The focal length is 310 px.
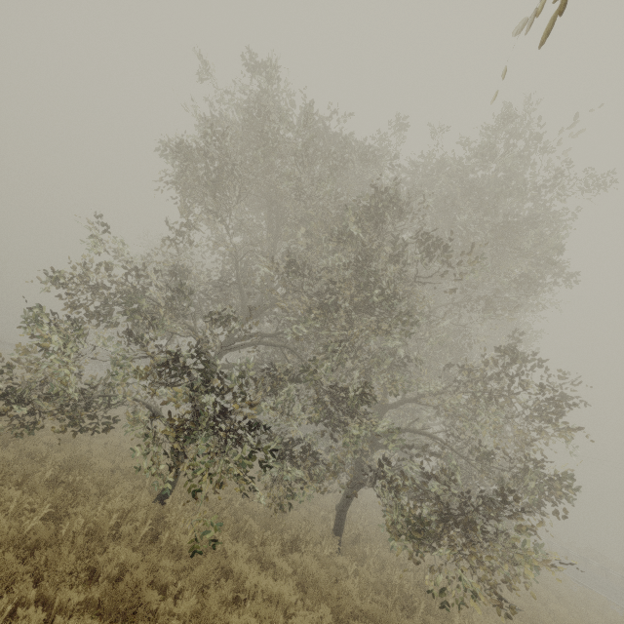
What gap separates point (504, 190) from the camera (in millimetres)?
10281

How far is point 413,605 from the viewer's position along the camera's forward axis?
859cm

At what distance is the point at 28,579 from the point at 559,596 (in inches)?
871

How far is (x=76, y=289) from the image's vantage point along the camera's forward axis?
8.16 m

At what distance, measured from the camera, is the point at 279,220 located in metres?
11.6

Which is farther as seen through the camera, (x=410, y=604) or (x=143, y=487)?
(x=143, y=487)

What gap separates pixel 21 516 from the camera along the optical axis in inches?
252

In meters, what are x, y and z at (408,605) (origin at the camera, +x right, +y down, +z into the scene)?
(2.65, 8.13, 8.62)

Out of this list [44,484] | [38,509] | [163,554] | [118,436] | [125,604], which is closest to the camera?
[125,604]

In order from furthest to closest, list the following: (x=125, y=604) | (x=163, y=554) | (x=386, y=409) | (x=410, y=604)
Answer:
(x=386, y=409) > (x=410, y=604) > (x=163, y=554) > (x=125, y=604)

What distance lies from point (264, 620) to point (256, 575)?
3.86 feet

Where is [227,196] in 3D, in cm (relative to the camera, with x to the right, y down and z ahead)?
(-266, -365, 985)

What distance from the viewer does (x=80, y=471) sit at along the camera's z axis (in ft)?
27.7

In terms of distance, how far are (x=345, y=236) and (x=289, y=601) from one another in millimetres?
8101

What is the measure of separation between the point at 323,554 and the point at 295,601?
7.84ft

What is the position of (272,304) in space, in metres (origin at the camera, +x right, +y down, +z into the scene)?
(-1.40, -0.26, 11.02)

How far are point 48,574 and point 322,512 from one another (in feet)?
35.5

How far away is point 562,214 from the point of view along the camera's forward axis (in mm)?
12633

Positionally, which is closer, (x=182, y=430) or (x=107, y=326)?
(x=182, y=430)

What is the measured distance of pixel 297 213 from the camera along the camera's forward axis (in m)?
11.3

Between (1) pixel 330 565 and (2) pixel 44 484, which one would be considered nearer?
(2) pixel 44 484

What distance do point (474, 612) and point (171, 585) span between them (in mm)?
9334

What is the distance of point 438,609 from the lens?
335 inches
